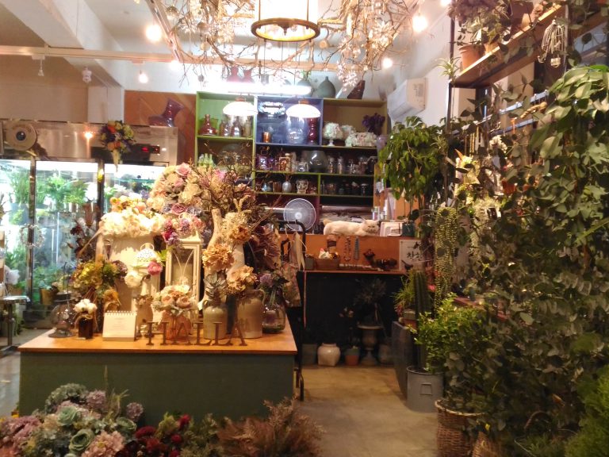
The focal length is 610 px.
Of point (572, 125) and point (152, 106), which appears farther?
point (152, 106)

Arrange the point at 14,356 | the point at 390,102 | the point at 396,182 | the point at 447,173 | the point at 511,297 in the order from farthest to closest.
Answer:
1. the point at 390,102
2. the point at 14,356
3. the point at 396,182
4. the point at 447,173
5. the point at 511,297

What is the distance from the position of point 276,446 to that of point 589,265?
1.38 metres

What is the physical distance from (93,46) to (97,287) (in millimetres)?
5411

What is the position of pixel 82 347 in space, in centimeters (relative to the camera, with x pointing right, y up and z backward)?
(-94, -50, -259)

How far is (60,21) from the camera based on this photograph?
6.16 metres

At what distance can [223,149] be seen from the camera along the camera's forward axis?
8403 millimetres

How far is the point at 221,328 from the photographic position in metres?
2.75

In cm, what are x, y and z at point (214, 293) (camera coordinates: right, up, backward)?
(-41, -30, -278)

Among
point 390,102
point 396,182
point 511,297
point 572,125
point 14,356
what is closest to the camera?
point 572,125

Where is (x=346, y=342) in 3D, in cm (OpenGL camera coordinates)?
(42, -114, -612)

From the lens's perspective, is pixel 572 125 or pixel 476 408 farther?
pixel 476 408

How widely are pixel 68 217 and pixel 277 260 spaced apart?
226 inches

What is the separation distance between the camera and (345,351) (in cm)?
606

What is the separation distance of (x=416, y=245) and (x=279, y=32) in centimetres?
265

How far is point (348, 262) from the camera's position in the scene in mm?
6140

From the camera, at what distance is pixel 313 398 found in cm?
485

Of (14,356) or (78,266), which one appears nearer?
(78,266)

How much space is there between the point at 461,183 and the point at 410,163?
97cm

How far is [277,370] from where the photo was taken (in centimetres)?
265

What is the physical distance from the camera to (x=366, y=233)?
6.19 meters

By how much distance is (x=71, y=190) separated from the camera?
26.7 ft

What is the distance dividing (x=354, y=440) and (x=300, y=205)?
160 inches
